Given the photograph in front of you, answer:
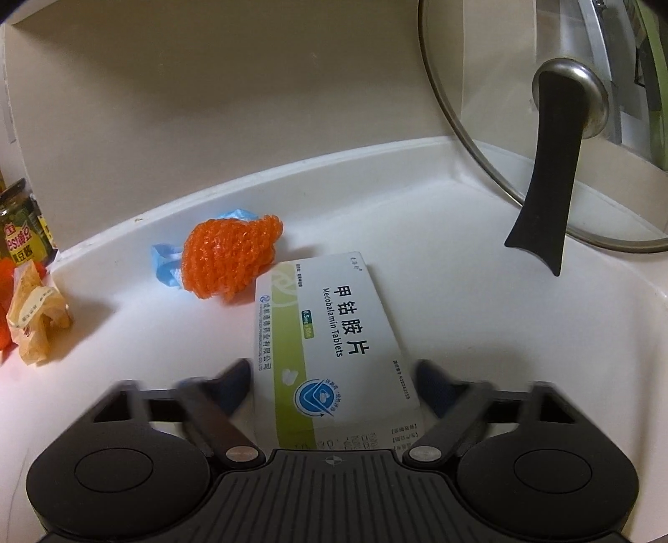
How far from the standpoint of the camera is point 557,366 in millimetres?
156

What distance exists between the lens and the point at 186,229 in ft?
0.76

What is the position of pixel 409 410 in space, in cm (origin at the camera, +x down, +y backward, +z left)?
(5.2, -12.4, -3.3)

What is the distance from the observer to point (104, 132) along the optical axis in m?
0.16

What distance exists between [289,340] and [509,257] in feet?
0.67

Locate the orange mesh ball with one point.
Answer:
[231, 261]

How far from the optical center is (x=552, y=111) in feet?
0.49

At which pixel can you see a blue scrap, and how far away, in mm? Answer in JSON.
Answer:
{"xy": [166, 265], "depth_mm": 209}

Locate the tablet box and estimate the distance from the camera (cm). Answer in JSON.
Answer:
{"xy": [330, 354], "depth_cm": 14.8}

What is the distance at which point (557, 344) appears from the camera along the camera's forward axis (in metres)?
0.17

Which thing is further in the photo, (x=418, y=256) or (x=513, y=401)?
(x=418, y=256)

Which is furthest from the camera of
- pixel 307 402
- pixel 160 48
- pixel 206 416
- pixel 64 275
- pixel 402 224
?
pixel 402 224

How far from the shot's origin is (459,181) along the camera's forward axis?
36.5 centimetres

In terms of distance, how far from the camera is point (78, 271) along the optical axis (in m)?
0.19

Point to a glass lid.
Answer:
(521, 125)

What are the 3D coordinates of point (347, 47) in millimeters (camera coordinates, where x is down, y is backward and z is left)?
(-218, -223, -13)

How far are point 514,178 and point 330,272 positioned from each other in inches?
10.60

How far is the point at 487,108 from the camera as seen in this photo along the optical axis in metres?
0.30

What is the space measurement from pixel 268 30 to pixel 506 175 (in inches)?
11.63

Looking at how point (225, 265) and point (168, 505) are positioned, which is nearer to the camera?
point (168, 505)

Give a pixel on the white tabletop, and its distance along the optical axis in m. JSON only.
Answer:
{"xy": [479, 326], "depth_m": 0.188}

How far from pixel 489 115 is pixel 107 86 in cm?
39.0
